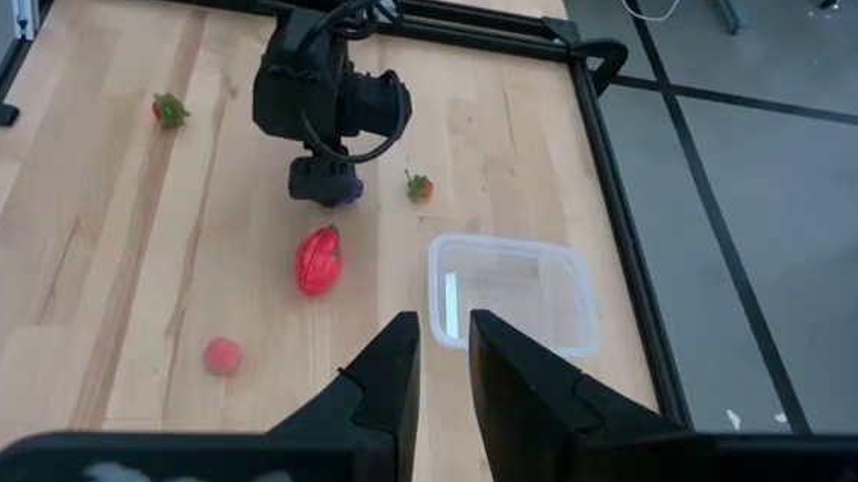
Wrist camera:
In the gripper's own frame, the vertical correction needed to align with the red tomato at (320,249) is 11.5 centimetres down.
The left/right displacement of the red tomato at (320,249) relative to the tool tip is 8.4 centimetres to the left.
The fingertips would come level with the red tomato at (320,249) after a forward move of 35.1 centimetres.
